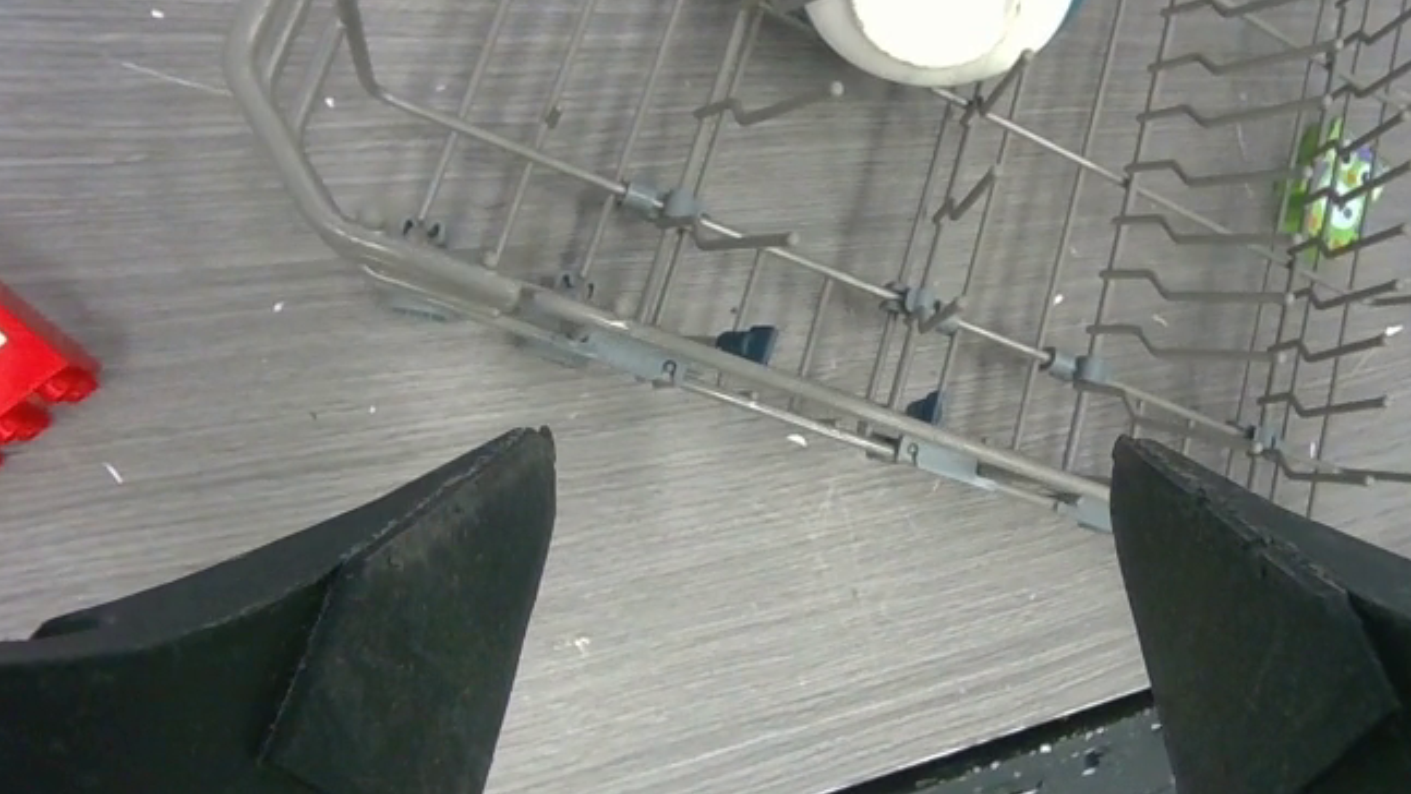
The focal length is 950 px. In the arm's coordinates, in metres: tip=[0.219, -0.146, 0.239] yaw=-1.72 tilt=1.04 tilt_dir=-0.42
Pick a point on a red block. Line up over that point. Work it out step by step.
Red block: pixel (1, 367)
Where the gripper would land: (583, 449)
Offset right in the image ≈ -0.165 m
Offset up in the image ≈ 0.023 m
Image right, in the arm's axes = (cos(yaw), sin(yaw)) = (cos(-1.72), sin(-1.72)) = (-0.149, -0.989)
Image up, in the arm's axes = (-sin(yaw), cos(yaw)) = (0.989, -0.149)
Move = offset right × image right + offset up × image up = -0.165 × (-0.149, -0.989) + 0.023 × (0.989, -0.149) = (0.047, 0.160) m
New position = tip + move = (0.219, -0.146) + (0.047, 0.160) = (0.266, 0.014) m
Distance to move = √(0.047² + 0.160²) = 0.167 m
Lined up before the move (within 0.02 m)? 0.167 ≥ 0.02, so no
